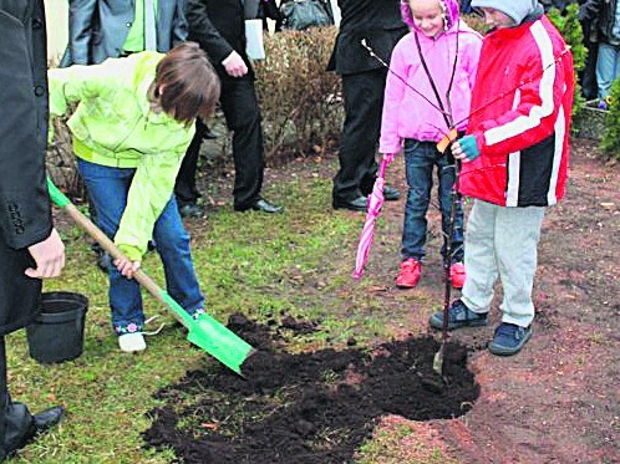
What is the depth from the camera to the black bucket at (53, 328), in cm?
414.5
